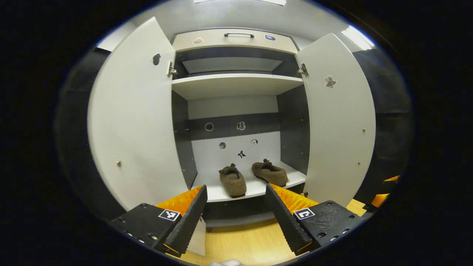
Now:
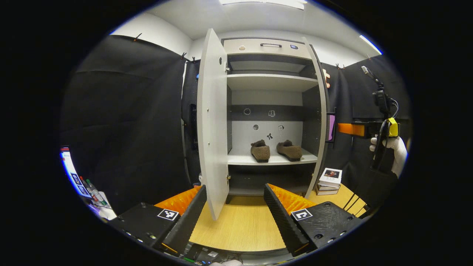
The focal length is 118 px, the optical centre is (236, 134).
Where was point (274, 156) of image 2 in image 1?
[250, 181]
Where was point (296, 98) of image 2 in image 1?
[270, 103]
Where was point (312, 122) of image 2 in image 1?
[293, 131]
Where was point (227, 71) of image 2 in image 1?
[172, 75]
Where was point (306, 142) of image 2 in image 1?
[287, 157]
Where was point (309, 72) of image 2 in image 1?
[288, 70]
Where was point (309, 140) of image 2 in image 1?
[291, 154]
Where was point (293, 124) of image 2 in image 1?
[269, 136]
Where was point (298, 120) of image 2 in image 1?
[274, 131]
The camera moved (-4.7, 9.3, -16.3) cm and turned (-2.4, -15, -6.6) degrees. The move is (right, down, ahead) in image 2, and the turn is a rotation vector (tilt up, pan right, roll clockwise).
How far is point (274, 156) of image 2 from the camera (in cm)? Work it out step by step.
Same point in image 1: (250, 181)
Lens distortion: too large to triangulate
Estimated depth ≈ 60.8 cm
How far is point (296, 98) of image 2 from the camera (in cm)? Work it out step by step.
Same point in image 1: (270, 103)
Lens distortion: too large to triangulate
Estimated depth ≈ 69.0 cm
